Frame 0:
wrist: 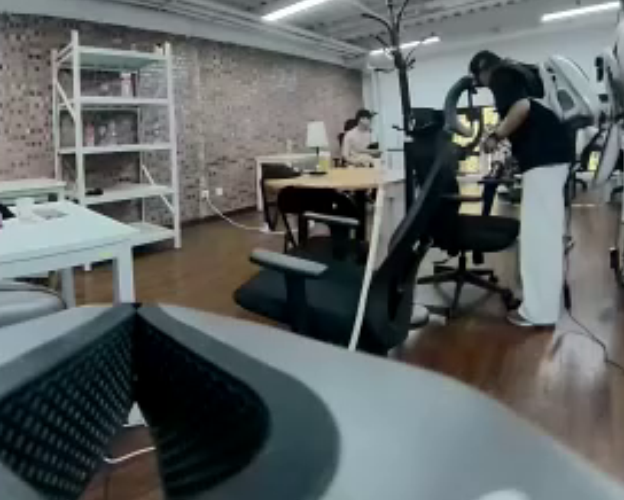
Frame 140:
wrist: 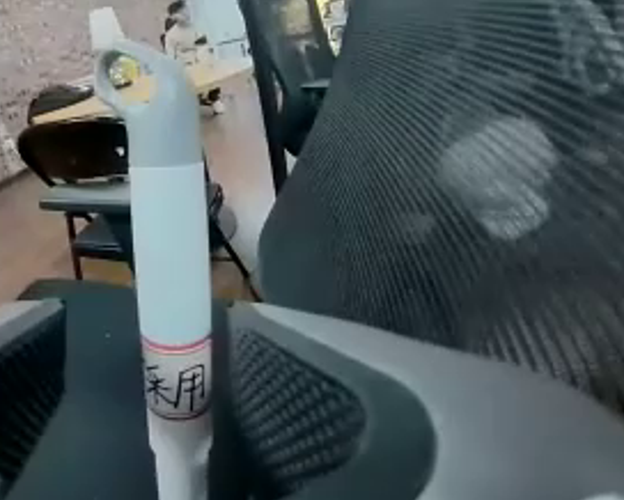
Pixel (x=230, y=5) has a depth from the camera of 13.5 feet.
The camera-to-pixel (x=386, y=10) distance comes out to 0.9 feet.
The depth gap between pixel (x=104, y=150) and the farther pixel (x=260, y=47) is 0.7 feet.
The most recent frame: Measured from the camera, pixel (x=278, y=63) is 3.8 feet away.
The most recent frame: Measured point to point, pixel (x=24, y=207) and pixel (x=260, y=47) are 7.1 feet apart.
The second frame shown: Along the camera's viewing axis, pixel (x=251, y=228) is 5.6 feet out.
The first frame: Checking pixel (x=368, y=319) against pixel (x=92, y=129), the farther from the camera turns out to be pixel (x=92, y=129).
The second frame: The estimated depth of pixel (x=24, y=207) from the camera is 6.2 feet.
